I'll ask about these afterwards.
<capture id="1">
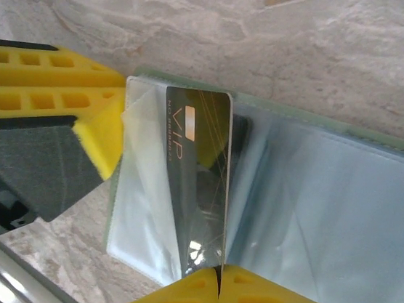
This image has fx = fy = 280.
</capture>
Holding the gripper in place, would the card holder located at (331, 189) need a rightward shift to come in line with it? No.
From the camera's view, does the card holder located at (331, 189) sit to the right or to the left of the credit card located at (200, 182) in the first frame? Right.
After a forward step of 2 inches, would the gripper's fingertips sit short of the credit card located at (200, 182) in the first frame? No.
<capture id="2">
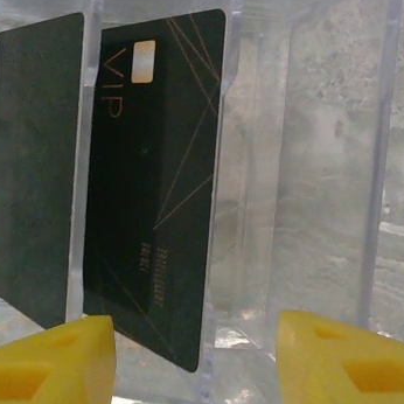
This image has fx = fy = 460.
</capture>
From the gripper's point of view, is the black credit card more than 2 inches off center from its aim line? No.
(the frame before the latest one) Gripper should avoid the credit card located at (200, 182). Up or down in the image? Down.
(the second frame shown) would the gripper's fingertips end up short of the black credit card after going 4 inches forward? No.
